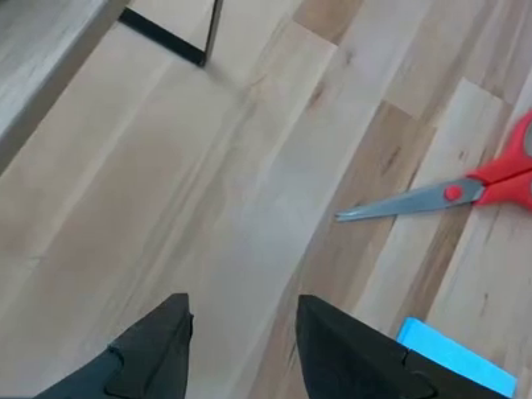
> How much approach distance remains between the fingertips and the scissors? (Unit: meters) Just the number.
0.185
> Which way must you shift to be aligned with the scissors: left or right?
right
